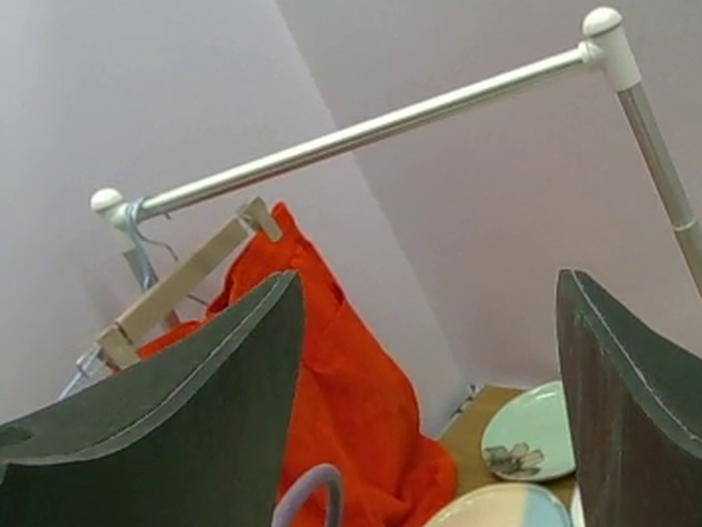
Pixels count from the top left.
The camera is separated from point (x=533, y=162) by 94.8 centimeters.
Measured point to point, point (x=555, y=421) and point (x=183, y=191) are 62.1 centimeters apart.
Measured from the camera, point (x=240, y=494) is 11.3 centimeters away.
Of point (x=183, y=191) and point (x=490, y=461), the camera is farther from point (x=490, y=461).
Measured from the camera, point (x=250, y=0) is 106.1 centimeters away.
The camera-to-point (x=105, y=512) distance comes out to 7.3 centimeters.
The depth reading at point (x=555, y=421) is 108.1 centimeters.
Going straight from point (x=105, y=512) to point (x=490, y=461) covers 104.5 centimeters.
